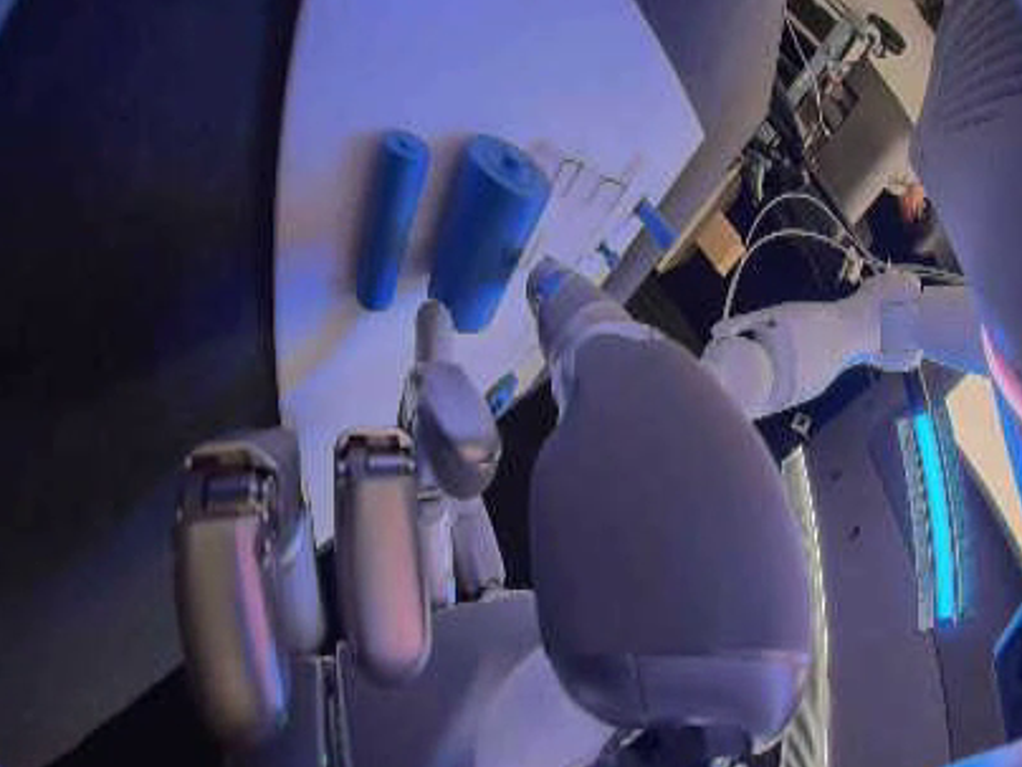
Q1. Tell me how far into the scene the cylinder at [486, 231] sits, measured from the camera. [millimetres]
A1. about 109 millimetres

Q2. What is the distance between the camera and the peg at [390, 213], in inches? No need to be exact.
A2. about 3 inches

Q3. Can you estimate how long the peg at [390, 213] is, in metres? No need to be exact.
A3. about 0.05 metres

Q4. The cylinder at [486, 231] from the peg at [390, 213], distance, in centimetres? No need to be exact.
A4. about 3 centimetres

